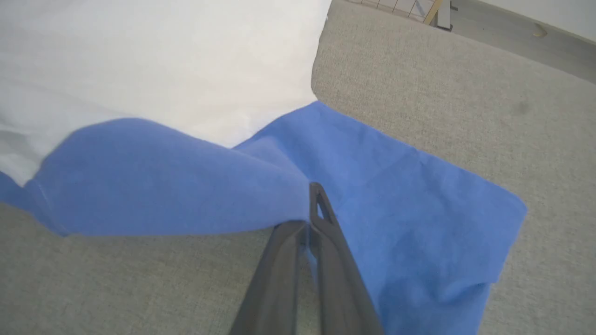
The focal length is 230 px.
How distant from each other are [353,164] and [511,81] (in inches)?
8.24

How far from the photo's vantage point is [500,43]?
2.495 feet

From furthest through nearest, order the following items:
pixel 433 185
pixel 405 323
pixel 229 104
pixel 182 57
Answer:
pixel 182 57 → pixel 229 104 → pixel 433 185 → pixel 405 323

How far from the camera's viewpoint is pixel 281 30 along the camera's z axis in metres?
0.221

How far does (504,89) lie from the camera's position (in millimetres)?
218

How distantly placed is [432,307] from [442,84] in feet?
0.615

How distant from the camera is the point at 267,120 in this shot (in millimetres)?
169

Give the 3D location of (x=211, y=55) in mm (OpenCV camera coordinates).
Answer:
(-77, -99, 202)

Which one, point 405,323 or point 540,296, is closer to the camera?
point 405,323

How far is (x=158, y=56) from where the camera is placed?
0.197m

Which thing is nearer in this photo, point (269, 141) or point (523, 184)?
point (269, 141)

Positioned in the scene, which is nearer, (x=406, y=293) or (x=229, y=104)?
(x=406, y=293)

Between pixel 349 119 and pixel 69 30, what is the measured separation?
0.279 meters

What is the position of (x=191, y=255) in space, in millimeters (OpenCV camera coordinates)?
(-69, 57, 147)

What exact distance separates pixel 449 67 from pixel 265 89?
18.2cm

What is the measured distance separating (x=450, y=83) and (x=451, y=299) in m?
0.186

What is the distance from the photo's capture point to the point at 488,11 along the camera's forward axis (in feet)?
2.459

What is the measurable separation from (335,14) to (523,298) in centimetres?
29.4

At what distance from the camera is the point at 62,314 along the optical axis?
134 millimetres

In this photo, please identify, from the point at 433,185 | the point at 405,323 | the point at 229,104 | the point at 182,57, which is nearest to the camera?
the point at 405,323

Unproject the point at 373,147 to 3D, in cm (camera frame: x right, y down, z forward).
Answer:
(5.2, -1.3, 16.0)

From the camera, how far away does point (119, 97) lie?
0.175 m

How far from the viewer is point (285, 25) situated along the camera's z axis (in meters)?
0.225
